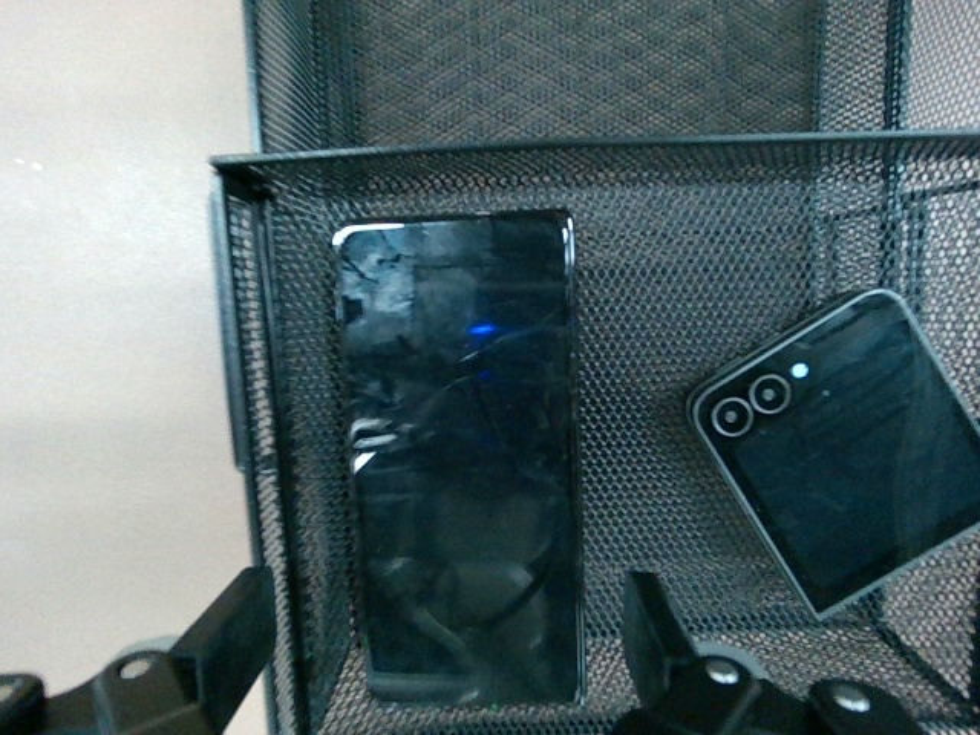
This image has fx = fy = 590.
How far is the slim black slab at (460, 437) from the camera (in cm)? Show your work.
Physical size ≈ 16.2 cm
Opposite edges: (453, 215), (469, 704)
Size in pixels = √((469 - 453)² + (704 - 215)²) = 489 px
Distance = focal length × physical size / size in pixels = 590 × 16.2 / 489 = 19.5 cm
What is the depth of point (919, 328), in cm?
17.8
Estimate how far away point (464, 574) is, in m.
0.195
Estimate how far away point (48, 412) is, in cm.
32.1
